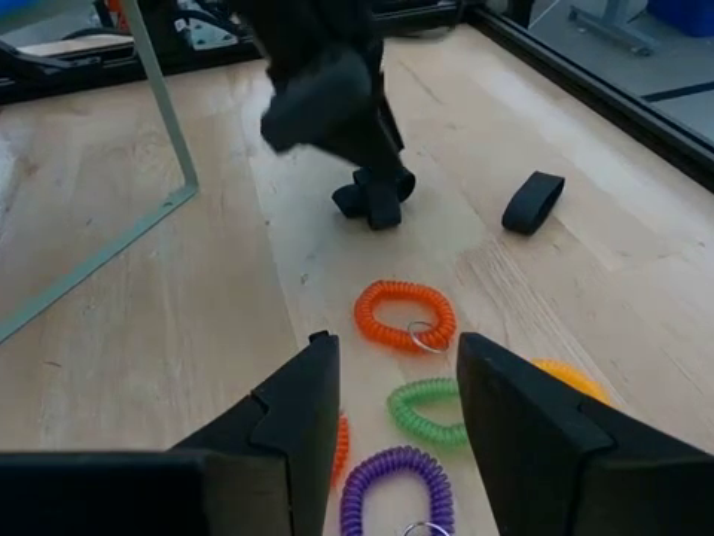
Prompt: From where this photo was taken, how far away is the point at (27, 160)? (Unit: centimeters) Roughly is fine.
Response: Around 42 centimeters.

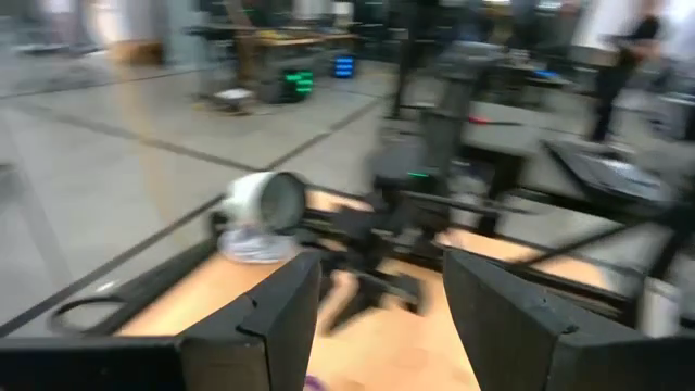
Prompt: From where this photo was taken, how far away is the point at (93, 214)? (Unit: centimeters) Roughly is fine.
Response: Around 220 centimeters.

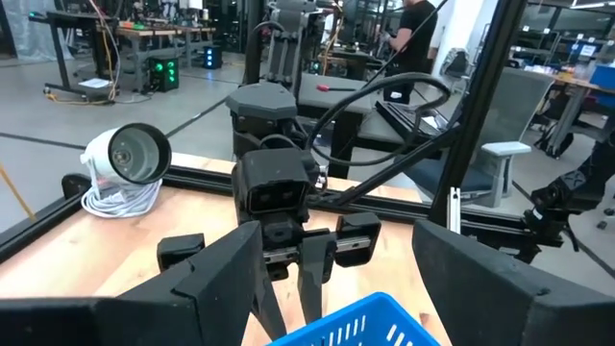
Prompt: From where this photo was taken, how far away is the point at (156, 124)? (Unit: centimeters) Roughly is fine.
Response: Around 335 centimeters.

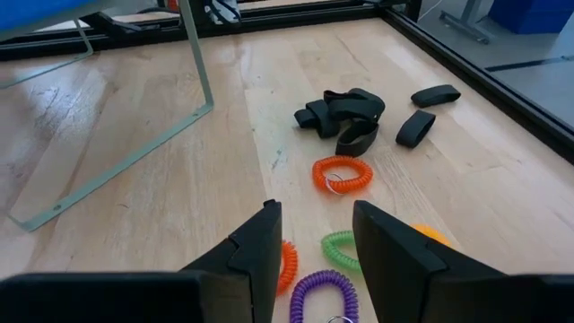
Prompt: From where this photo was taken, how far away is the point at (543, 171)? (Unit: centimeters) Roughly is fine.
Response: Around 28 centimeters.

